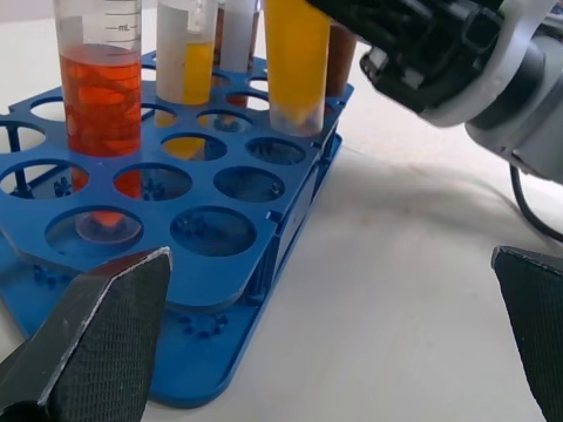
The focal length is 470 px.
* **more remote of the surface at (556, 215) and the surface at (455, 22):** the surface at (556, 215)
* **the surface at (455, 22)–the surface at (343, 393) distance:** 0.15 m
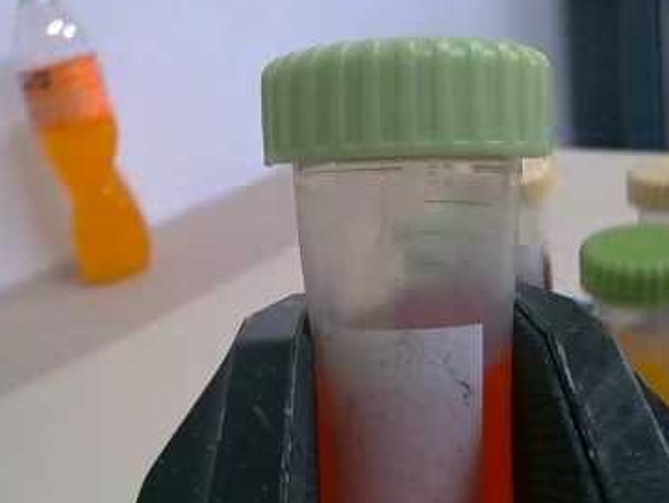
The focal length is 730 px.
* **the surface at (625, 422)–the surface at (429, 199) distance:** 0.03 m
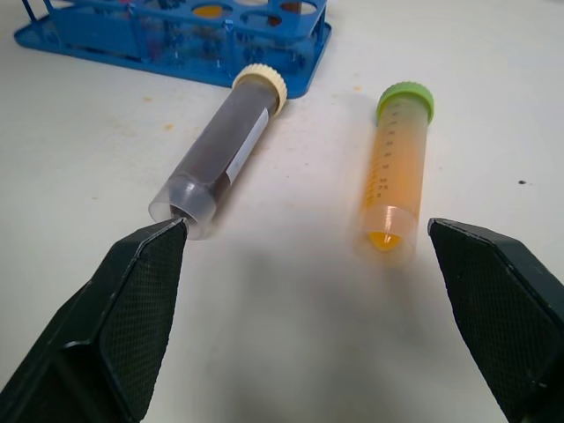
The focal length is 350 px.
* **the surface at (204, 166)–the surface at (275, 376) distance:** 0.10 m
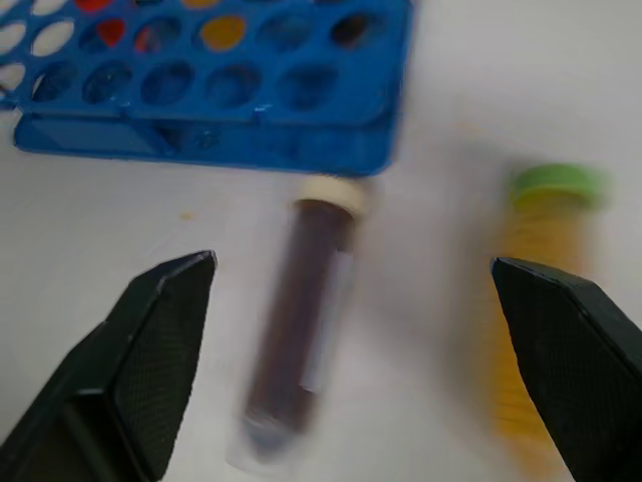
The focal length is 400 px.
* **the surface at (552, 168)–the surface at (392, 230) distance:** 0.07 m
